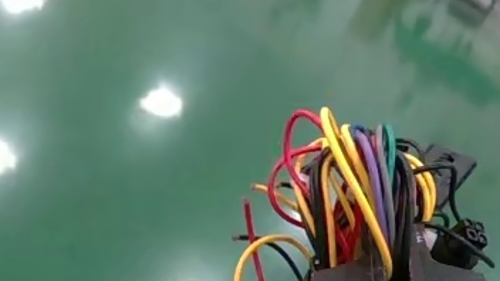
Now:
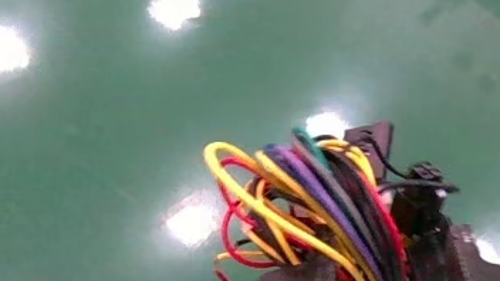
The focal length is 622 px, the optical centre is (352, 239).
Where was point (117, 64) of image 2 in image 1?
[105, 171]
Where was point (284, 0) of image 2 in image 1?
[262, 100]
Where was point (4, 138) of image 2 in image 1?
out of view
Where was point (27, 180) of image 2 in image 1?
out of view
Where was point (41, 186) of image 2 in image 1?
out of view
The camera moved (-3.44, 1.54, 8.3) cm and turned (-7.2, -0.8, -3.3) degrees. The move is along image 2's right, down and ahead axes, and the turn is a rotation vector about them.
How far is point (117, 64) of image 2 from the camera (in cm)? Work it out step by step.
Match in image 1: (105, 171)
Lens distortion: small
Without the rotation = (105, 171) rotated by (7.2, 0.8, 3.3) degrees = (116, 77)
Disparity in y = 77 − 64 = 13 px
Pixels from centre = 77 − 239 = -162 px
Depth = (focal length × move down − pixels from centre × move ahead) ÷ disparity = (622 × 1.54 − (-162) × 8.3) ÷ 13 = (957.88 − (-1344.6)) ÷ 13 = 2302.48 ÷ 13 = 177.1 cm
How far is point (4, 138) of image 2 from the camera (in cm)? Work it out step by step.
Match in image 1: out of view, so can't triangulate
Estimated depth ≈ 140.7 cm
